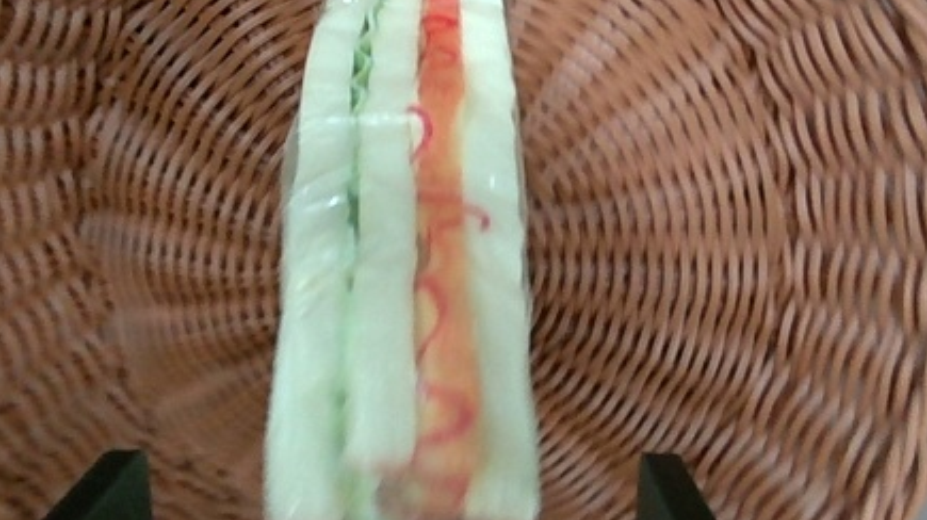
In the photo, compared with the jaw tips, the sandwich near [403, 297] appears higher.
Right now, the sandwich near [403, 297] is 1.4 in from the gripper tips.
